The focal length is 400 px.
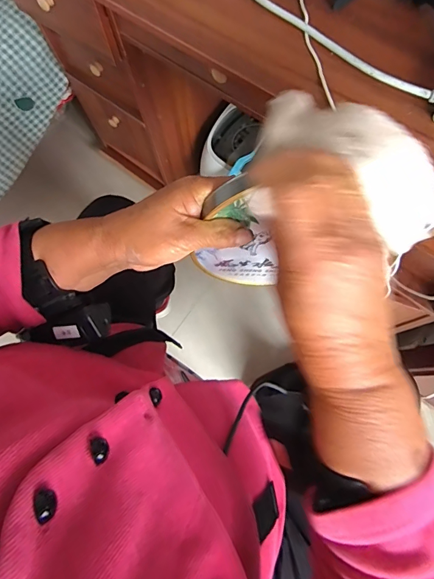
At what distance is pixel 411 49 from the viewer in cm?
39.5

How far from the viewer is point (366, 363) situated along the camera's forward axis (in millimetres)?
238

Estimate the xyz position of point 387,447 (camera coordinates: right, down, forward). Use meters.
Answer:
(0.096, 0.087, 0.240)

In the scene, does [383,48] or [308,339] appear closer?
[308,339]

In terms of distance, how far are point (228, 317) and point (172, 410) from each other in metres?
0.70

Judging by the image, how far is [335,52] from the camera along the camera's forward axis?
38.5 cm

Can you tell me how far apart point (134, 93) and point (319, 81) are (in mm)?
467

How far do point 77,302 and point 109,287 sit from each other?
0.58 metres

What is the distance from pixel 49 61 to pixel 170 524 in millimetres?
911

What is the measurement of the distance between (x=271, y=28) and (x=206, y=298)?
730 millimetres

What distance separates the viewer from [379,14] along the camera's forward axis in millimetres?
404

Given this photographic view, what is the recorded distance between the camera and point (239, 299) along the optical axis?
104.6cm

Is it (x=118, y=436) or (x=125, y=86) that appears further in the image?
(x=125, y=86)

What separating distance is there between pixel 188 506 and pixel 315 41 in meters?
0.43

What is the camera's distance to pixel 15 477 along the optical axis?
202 millimetres

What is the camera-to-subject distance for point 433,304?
66.3 cm

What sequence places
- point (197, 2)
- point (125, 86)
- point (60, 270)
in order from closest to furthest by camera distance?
point (60, 270), point (197, 2), point (125, 86)

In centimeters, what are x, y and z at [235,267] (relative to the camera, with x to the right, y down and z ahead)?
(1.8, -2.4, 39.0)

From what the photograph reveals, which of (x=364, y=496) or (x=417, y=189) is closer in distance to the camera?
(x=364, y=496)

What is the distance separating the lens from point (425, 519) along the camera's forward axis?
24.4cm

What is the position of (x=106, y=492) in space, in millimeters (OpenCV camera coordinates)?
(-59, 106, 229)

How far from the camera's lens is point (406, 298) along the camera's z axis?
0.69 m

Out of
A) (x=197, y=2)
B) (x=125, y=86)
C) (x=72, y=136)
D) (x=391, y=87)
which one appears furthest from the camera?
(x=72, y=136)
